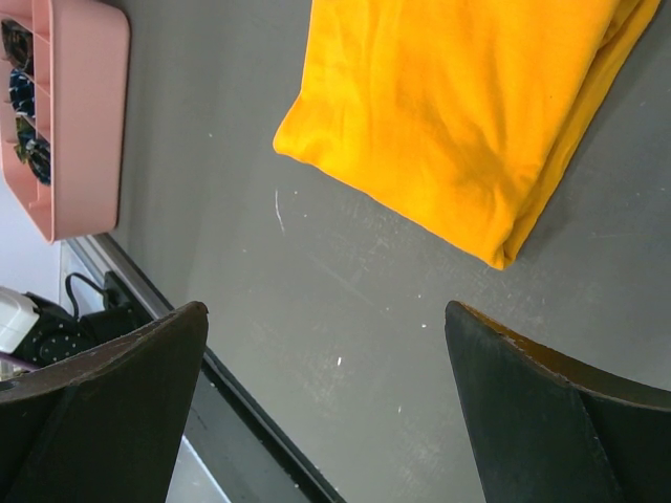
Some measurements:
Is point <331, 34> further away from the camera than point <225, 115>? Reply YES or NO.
NO
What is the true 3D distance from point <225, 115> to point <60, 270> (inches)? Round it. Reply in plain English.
Between point <225, 115> and point <60, 270>, the distance is 24 in.
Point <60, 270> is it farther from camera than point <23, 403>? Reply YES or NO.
YES
